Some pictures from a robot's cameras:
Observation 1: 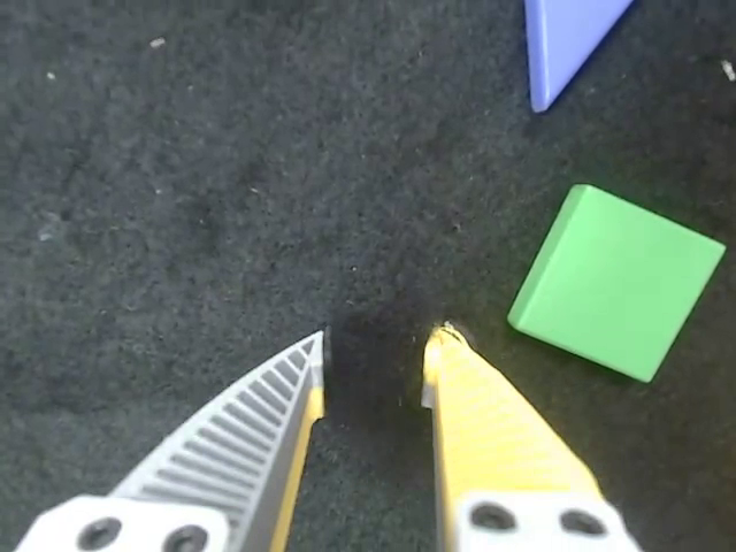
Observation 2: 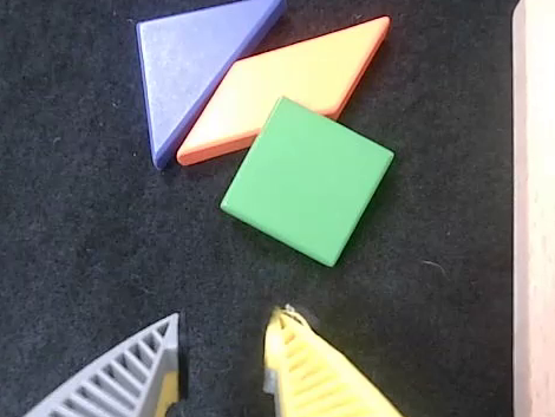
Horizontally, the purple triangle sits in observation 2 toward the left.
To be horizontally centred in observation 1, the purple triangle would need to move left.
